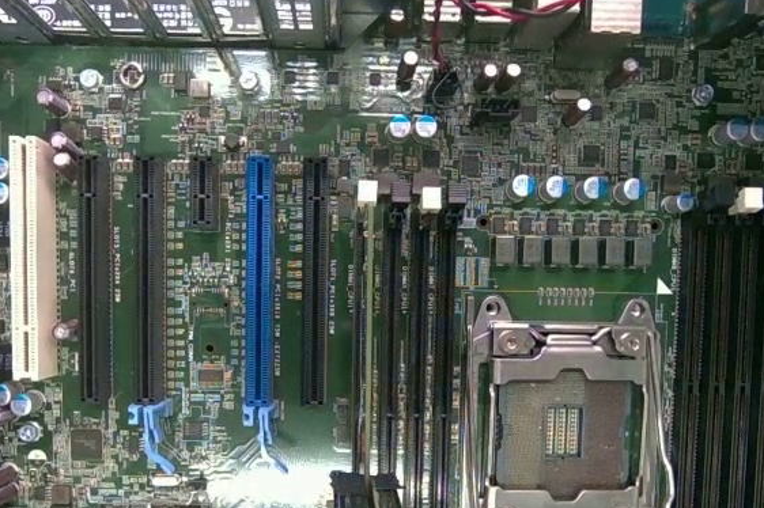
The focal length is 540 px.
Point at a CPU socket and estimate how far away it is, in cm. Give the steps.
Location: (564, 457)
Edges: (464, 423), (664, 431)
Apparent span = √((664 − 464)² + (431 − 423)²) = 200 px
True span ≈ 7.6 cm
Distance from the camera = focal length × true span ÷ apparent span = 540 × 7.6 ÷ 200 = 20.5 cm
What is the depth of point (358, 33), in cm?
19.8
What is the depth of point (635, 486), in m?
0.205
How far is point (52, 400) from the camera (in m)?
0.204
